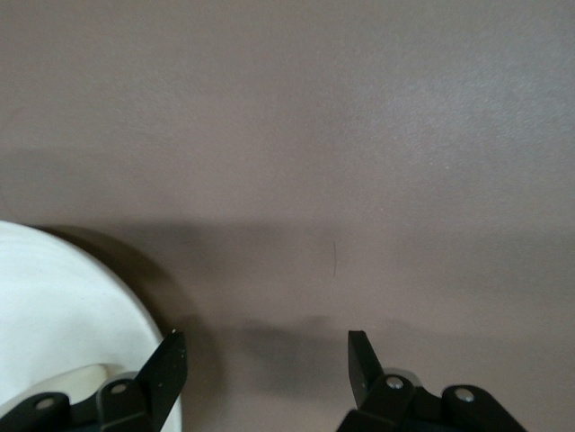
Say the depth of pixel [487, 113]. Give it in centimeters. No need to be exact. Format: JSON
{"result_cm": 17}
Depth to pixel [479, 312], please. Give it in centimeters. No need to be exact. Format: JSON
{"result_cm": 18}
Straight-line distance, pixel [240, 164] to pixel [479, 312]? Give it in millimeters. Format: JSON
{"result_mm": 145}
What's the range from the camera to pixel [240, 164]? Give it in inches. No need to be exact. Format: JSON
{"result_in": 7}
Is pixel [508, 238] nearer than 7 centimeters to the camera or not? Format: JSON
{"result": false}
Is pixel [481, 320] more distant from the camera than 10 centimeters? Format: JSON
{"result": true}
